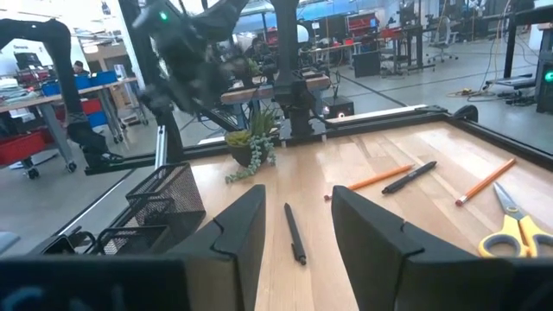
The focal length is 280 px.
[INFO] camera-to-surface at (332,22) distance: 424 centimeters
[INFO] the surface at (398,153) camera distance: 58 centimeters
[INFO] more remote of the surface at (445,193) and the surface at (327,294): the surface at (445,193)
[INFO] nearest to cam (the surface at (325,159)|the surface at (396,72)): the surface at (325,159)
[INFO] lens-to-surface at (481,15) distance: 411 centimeters
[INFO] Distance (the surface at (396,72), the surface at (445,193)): 466 centimeters
